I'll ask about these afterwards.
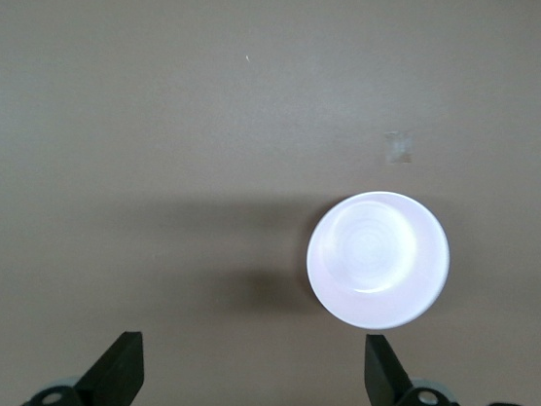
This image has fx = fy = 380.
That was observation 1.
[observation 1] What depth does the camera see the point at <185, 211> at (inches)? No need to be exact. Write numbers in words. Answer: Fourteen inches.
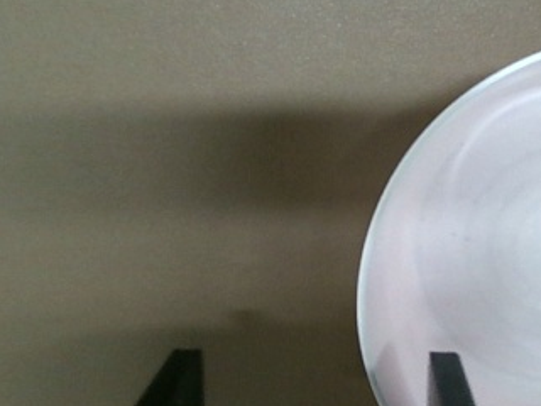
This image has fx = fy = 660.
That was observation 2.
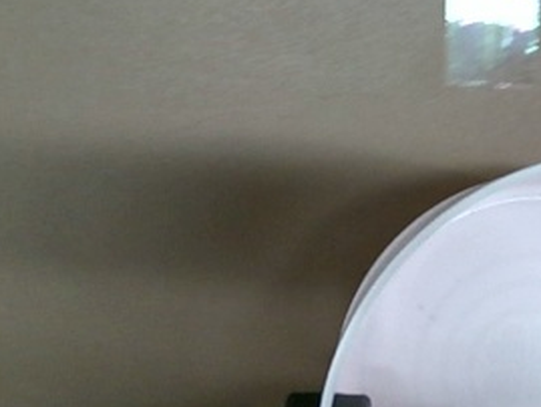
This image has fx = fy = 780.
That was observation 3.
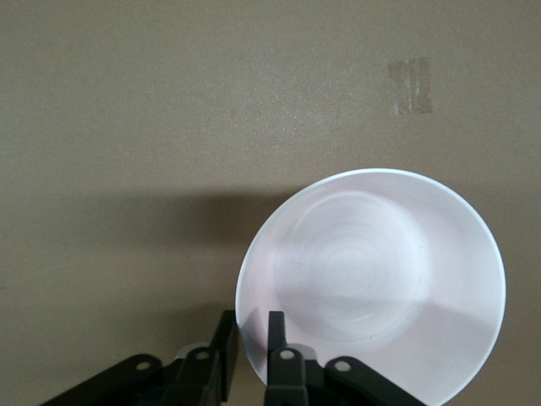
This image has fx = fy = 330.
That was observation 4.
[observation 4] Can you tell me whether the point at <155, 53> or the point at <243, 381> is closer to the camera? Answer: The point at <155, 53>.
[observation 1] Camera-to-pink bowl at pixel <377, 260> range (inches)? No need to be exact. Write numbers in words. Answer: Fourteen inches.
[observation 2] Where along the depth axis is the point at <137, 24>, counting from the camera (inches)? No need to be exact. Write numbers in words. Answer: Seven inches.
